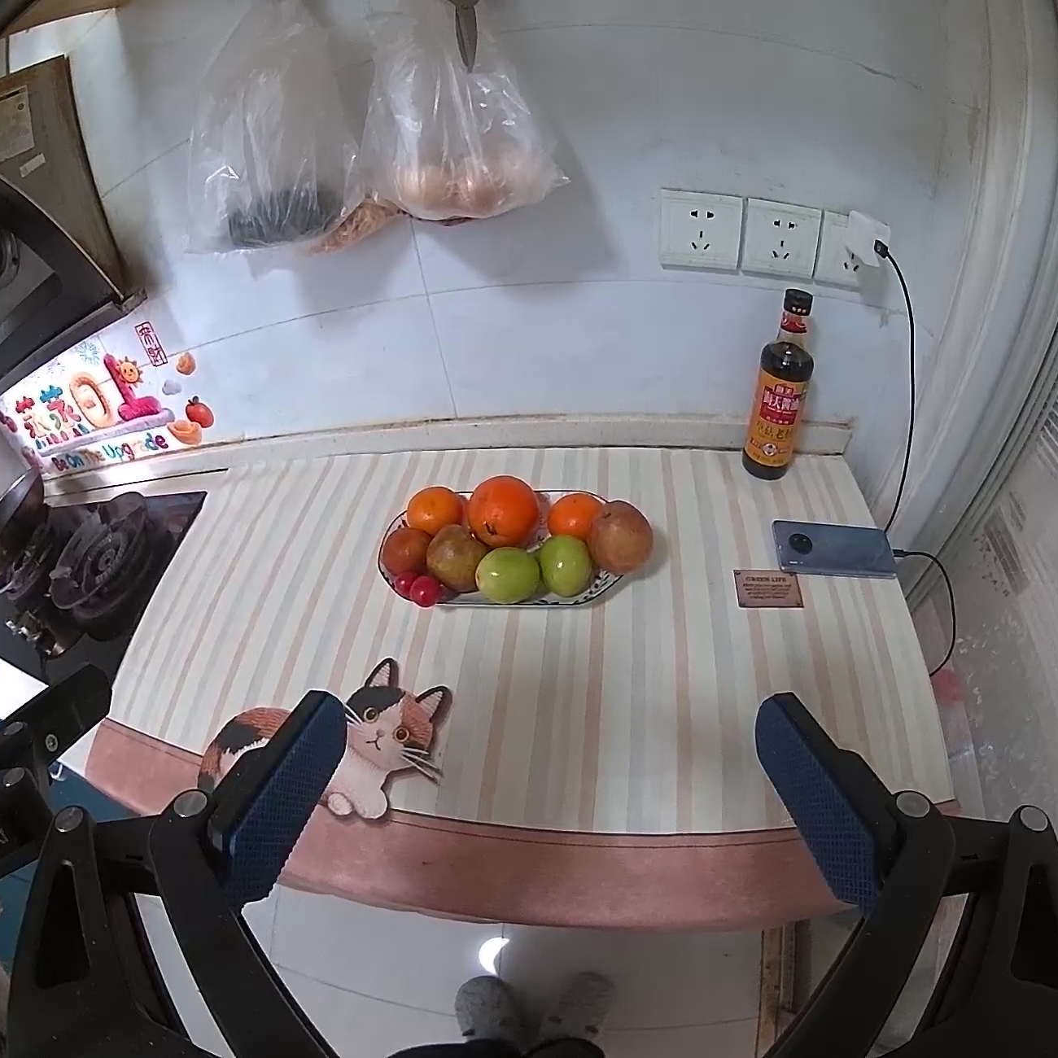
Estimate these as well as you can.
Input: If the image were flipped so that up becomes down, which side of the small brown card located at (776,589) would the green fruit located at (509,570) be on, left or right?
Output: Left
Input: If this photo were printed on clear film and viewed from the front, would the green fruit located at (509,570) be on the left or right of the phone?
Output: Left
